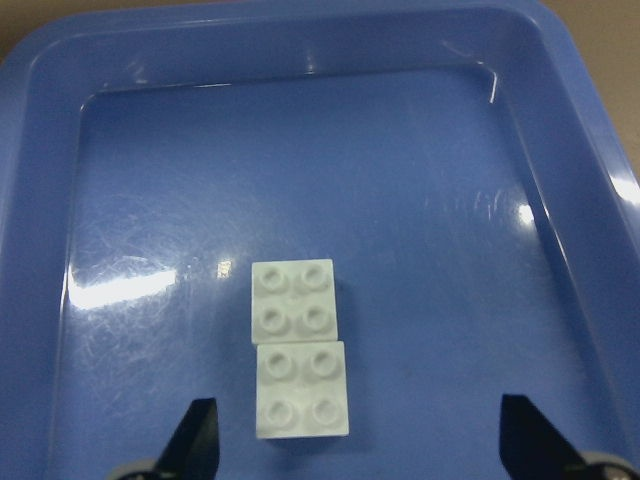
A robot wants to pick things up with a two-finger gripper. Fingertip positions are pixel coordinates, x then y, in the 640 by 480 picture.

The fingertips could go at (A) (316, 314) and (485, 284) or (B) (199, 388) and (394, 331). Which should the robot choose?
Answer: B

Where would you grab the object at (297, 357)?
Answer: [[229, 357], [368, 342]]

